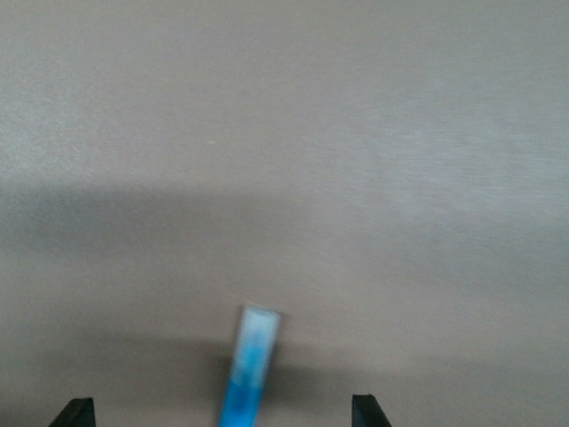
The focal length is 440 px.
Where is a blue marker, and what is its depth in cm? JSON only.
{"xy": [241, 412], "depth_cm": 20.3}
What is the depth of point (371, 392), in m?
0.208
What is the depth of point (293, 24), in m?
0.191
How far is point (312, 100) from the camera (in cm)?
19.4
